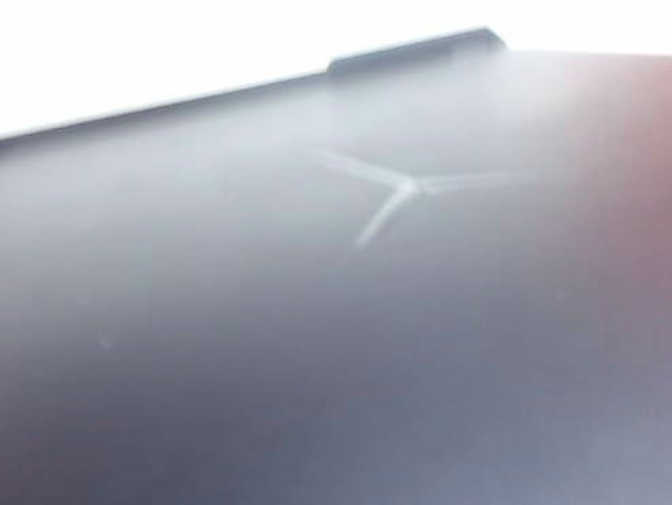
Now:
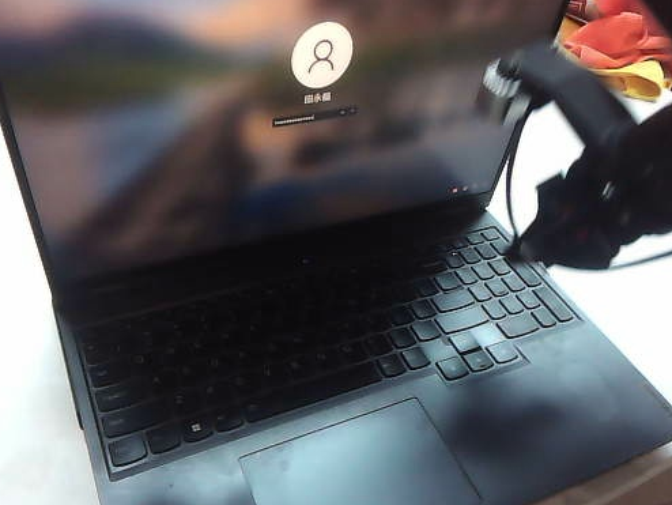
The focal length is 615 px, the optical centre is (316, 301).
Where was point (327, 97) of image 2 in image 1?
out of view
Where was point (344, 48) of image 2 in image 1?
out of view
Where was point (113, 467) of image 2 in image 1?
out of view
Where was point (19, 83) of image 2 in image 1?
out of view
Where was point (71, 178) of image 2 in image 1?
out of view
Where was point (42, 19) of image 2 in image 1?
out of view
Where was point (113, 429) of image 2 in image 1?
out of view
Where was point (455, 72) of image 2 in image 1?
out of view
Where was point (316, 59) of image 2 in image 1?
out of view
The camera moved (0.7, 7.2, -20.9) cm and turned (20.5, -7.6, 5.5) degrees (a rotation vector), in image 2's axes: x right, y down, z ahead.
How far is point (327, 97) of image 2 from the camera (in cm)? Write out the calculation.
Same point in image 1: out of view, so can't triangulate
Depth by eye: about 38.1 cm
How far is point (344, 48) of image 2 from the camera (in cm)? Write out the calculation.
Same point in image 1: out of view, so can't triangulate
Depth by eye: about 36.2 cm
